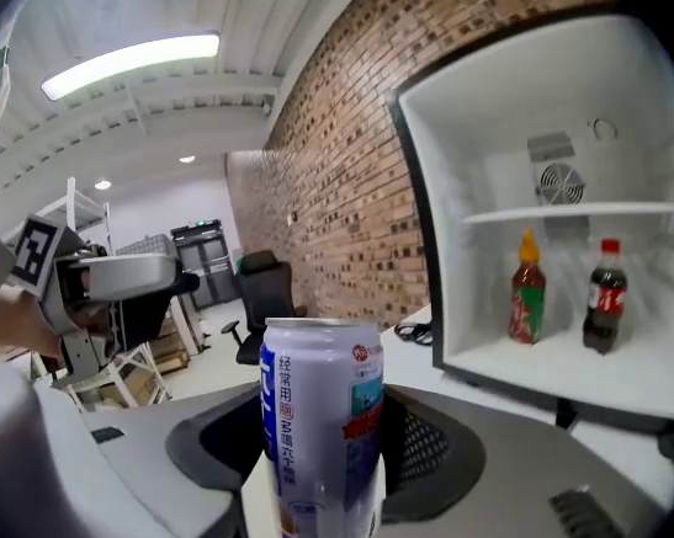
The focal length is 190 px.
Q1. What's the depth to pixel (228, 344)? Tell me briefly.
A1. From the lens, pixel (228, 344) is about 2.32m away.

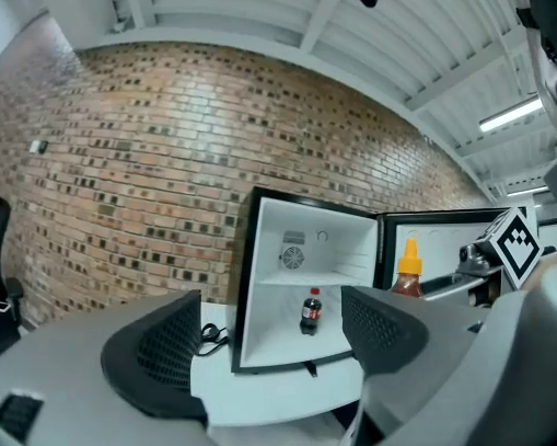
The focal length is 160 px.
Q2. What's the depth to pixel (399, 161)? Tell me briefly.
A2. From the lens, pixel (399, 161) is about 1.25m away.

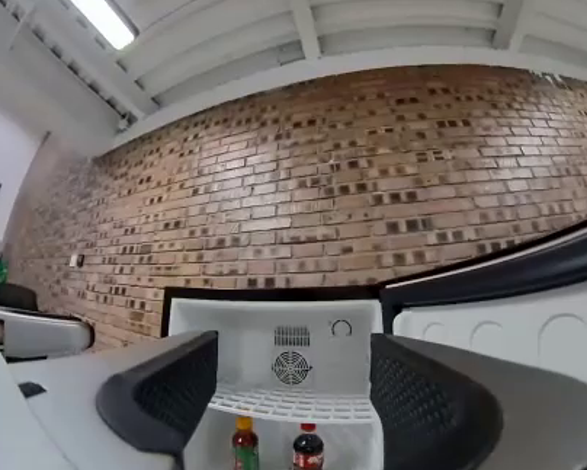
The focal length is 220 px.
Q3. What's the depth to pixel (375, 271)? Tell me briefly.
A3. From the lens, pixel (375, 271) is about 0.76m away.

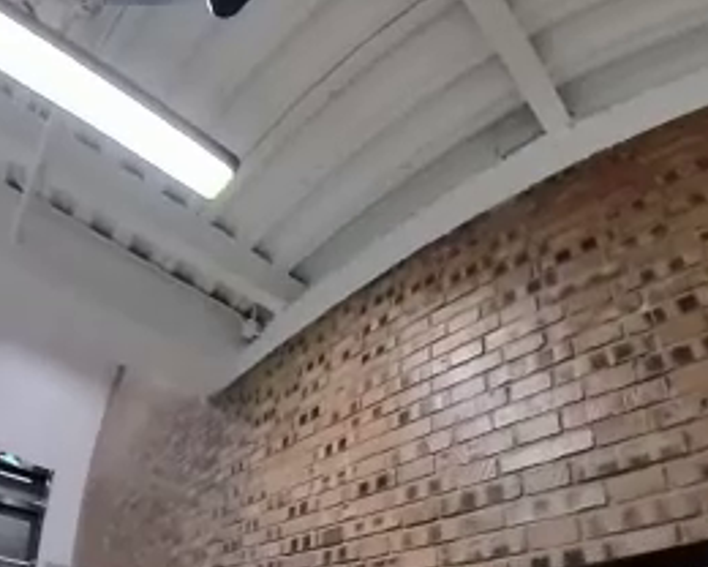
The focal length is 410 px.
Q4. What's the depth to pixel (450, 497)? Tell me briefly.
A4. From the lens, pixel (450, 497) is about 0.89m away.

